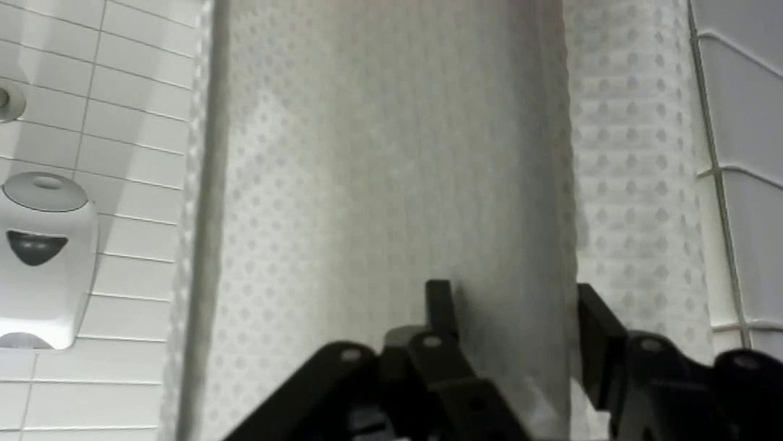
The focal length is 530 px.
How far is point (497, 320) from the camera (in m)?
0.16
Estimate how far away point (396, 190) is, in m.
0.18
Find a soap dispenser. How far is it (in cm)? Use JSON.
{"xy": [39, 233], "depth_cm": 79.2}
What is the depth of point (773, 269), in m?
0.26
